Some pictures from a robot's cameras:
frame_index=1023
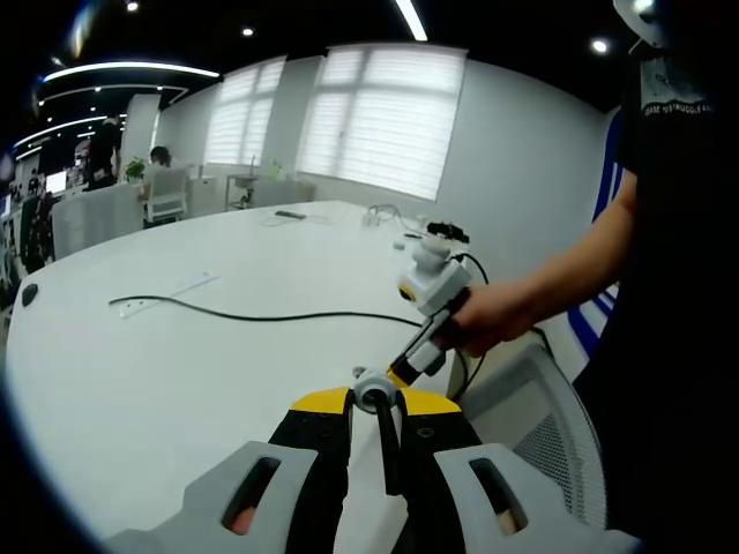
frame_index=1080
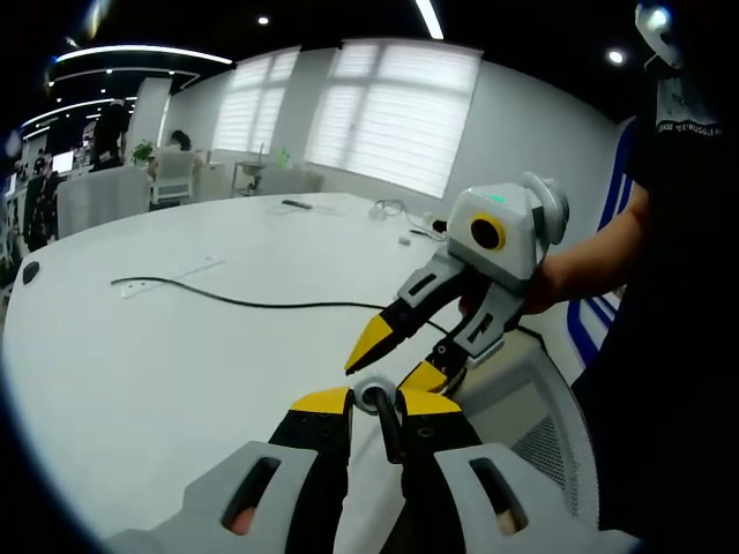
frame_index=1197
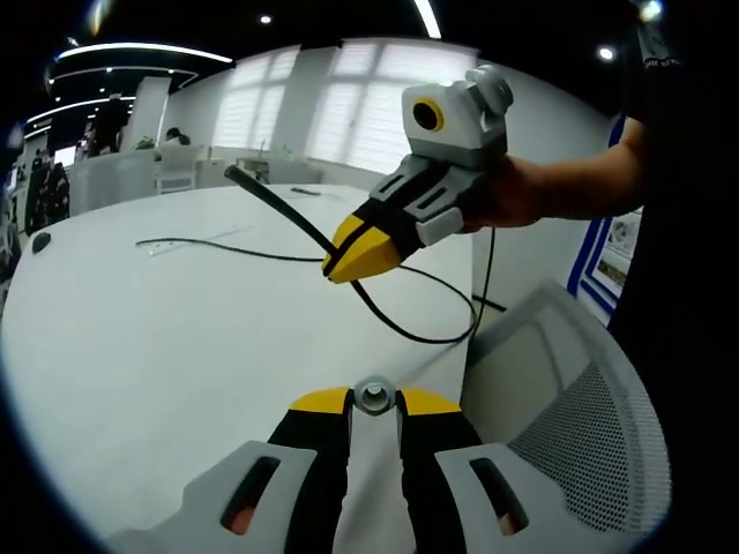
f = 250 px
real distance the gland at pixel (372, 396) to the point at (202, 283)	0.35 m.
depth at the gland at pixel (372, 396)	0.12 m.
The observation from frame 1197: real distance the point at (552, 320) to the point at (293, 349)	0.36 m.
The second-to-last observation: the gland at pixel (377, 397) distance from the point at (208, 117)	5.67 m.
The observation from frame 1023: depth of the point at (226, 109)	2.91 m.
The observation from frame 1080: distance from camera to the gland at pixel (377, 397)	0.11 m.
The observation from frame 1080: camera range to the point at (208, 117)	3.24 m.
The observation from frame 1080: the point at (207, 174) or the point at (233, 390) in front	The point at (233, 390).
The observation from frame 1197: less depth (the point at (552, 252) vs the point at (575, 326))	The point at (575, 326).
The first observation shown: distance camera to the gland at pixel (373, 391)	0.12 m.
